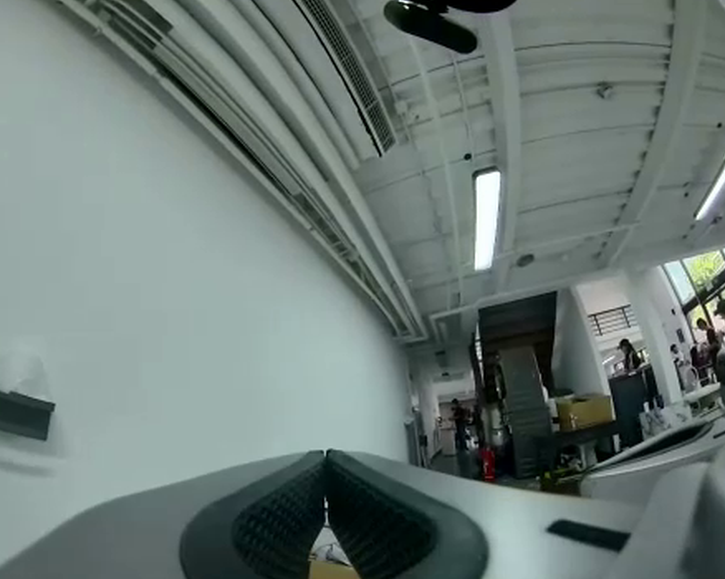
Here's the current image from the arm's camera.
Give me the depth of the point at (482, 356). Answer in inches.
155.1in.
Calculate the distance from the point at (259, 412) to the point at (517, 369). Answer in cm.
331.0cm.
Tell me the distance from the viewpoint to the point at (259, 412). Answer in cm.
96.2cm.
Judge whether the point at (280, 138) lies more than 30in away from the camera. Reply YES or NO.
YES.
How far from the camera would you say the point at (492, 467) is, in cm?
259.7cm.
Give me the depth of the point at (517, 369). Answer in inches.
119.1in.
